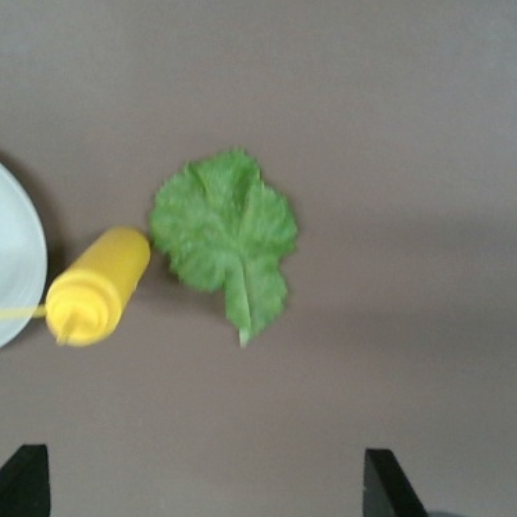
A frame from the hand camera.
### Width of the green lettuce leaf please.
0.143 m

### Tell me how far it is between the yellow squeeze bottle @ x=86, y=298 and the green lettuce leaf @ x=223, y=227.
0.160 m

### Camera-to-yellow squeeze bottle range?
0.327 m

